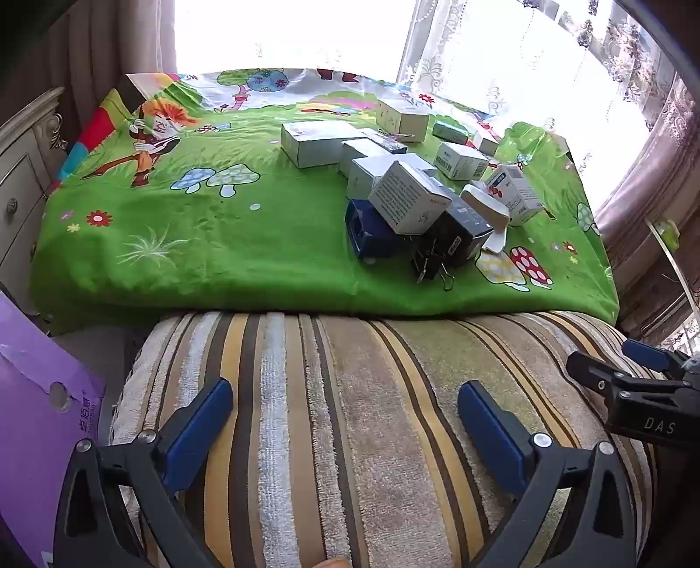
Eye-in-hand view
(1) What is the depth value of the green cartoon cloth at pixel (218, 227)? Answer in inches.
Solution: ~8.0 in
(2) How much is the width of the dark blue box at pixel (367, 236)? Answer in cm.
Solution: ~3.3 cm
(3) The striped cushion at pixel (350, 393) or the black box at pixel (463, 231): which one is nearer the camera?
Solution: The striped cushion
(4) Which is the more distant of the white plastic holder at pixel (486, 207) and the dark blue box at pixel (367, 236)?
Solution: The white plastic holder
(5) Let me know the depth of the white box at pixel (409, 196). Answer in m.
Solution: ~0.174 m
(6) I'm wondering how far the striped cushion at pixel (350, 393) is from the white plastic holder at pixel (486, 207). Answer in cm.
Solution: ~24.8 cm
